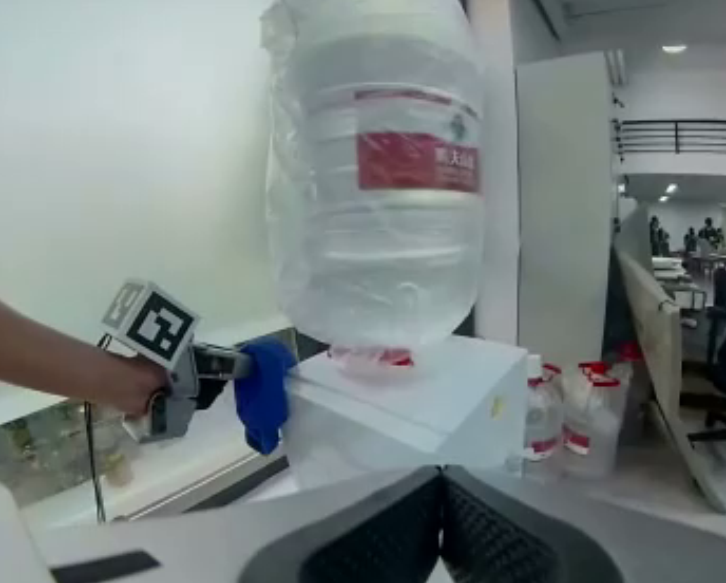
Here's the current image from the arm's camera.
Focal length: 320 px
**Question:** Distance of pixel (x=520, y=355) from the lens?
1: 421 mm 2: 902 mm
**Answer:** 1

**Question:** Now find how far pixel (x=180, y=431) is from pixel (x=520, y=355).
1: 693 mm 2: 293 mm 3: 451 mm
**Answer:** 3

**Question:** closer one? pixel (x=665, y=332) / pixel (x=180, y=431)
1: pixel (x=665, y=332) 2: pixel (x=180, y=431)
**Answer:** 2

